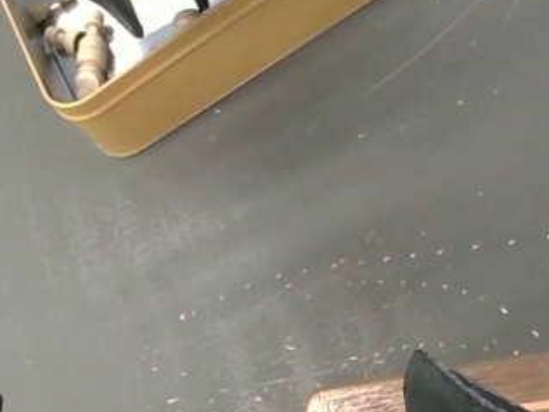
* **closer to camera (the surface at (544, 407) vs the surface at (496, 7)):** the surface at (544, 407)
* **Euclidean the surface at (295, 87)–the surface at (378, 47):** 5 centimeters
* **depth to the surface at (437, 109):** 34 centimeters
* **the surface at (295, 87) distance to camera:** 36 centimeters
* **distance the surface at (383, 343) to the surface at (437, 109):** 12 centimeters
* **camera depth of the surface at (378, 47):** 36 centimeters
